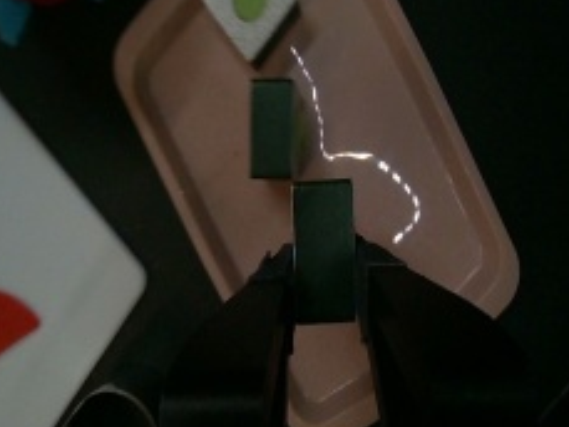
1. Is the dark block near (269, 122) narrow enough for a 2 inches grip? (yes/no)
yes
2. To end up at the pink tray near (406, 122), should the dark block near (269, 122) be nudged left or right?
right
